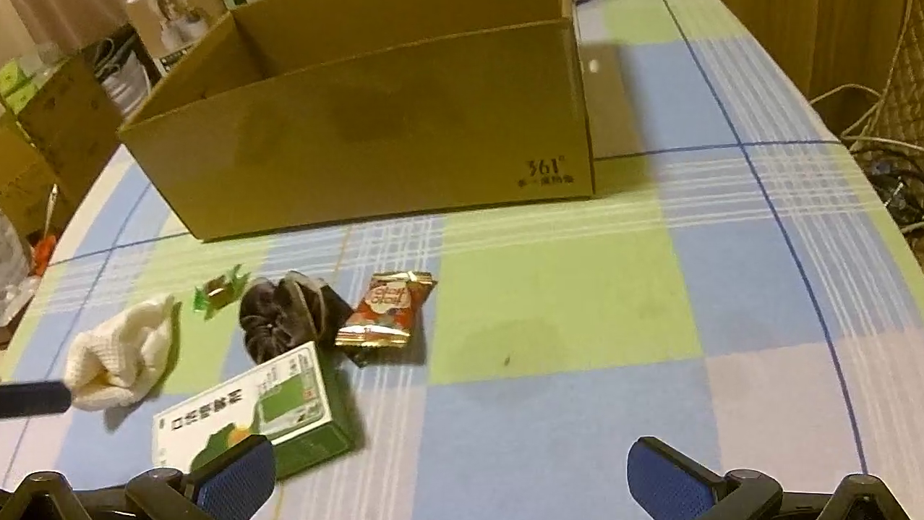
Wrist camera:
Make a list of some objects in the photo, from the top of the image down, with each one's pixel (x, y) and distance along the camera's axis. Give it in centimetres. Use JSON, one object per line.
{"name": "red snack packet", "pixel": [385, 316], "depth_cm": 30.5}
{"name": "dark brown scrunchie", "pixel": [275, 319], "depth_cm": 31.5}
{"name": "white cloth", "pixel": [116, 362], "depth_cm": 31.6}
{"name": "green white carton box", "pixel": [293, 398], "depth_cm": 27.2}

